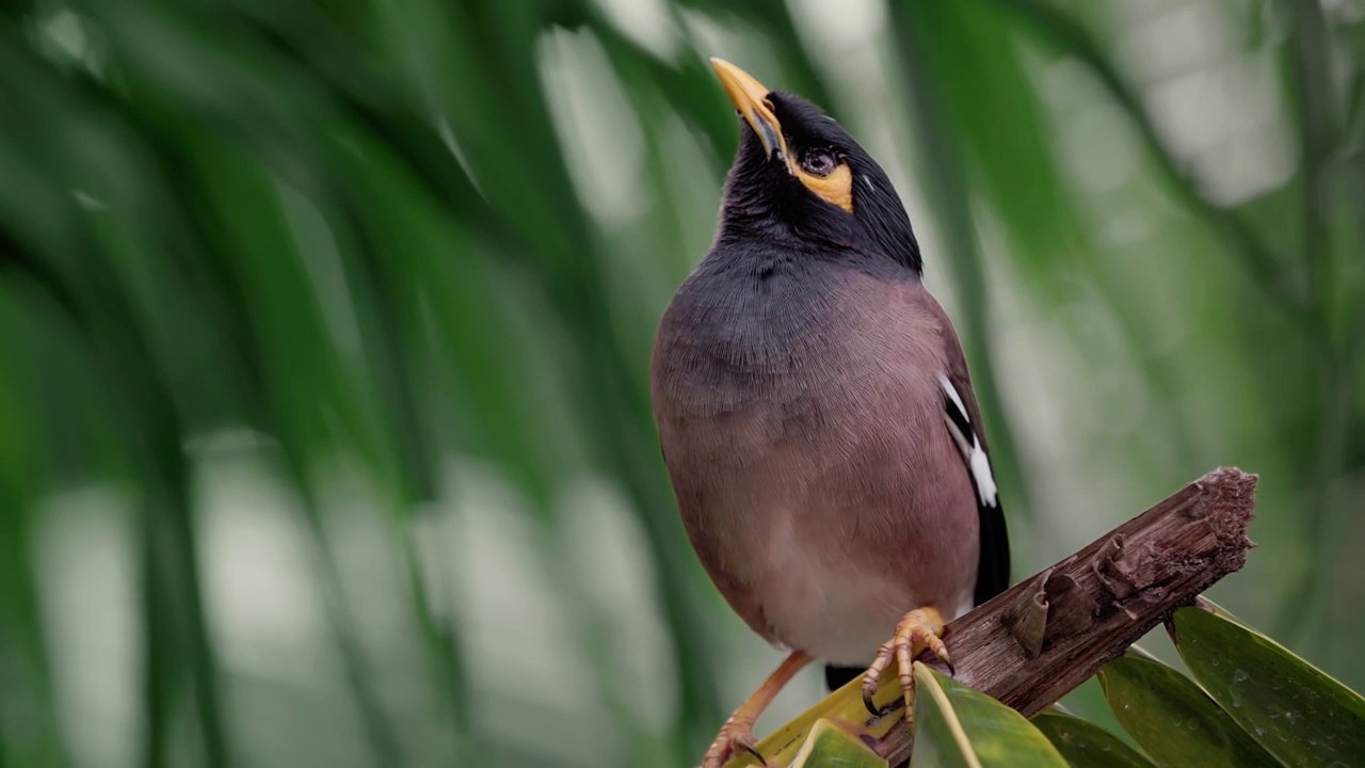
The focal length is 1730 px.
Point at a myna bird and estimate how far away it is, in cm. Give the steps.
Position in the image: (820, 414)
Opposite edges: (776, 92), (864, 699)
Span in pixels = √((864 - 776)² + (699 - 92)²) = 613 px
Physical span ≈ 14.5 cm
Distance from the camera = focal length · physical span / span in pixels = 1730 · 14.5 / 613 = 40.9 cm
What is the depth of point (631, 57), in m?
0.437
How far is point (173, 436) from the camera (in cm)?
42.2
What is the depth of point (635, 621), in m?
0.472
